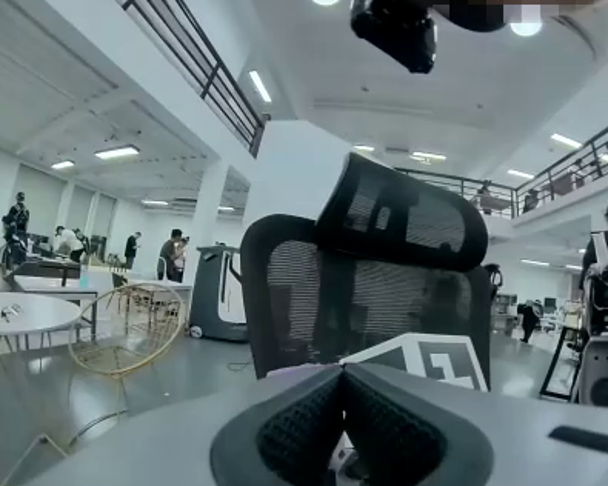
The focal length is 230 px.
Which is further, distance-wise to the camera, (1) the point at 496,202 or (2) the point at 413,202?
(1) the point at 496,202

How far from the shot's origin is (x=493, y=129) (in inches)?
187.63

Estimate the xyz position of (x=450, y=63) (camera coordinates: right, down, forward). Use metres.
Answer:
(2.986, -3.983, 3.716)

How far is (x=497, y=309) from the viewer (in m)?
4.769

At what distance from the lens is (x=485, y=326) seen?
1.233ft

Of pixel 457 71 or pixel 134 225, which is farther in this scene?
pixel 134 225

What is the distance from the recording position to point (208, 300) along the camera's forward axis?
8.036ft

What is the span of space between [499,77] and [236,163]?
18.644ft

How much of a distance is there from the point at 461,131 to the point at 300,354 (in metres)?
7.544

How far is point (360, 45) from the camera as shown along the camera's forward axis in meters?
4.108

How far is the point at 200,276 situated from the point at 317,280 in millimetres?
2471

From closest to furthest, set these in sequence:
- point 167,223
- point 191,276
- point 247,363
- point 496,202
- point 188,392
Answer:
point 188,392 → point 247,363 → point 191,276 → point 496,202 → point 167,223

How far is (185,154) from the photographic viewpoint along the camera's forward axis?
3.653 metres

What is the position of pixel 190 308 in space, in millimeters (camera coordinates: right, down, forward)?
(-1288, 714, 2467)

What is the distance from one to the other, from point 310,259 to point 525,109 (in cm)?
691.2

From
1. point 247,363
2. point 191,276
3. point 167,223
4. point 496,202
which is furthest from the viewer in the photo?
point 167,223

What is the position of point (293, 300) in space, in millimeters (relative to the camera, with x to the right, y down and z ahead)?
(-16, 80, 319)

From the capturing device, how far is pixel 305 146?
3.797m

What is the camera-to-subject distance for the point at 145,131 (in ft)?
9.828

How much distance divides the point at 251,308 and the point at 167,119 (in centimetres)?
285.1

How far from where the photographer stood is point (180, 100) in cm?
223.1

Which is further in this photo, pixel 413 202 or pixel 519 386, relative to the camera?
pixel 519 386

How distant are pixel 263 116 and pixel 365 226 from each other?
188.55 inches
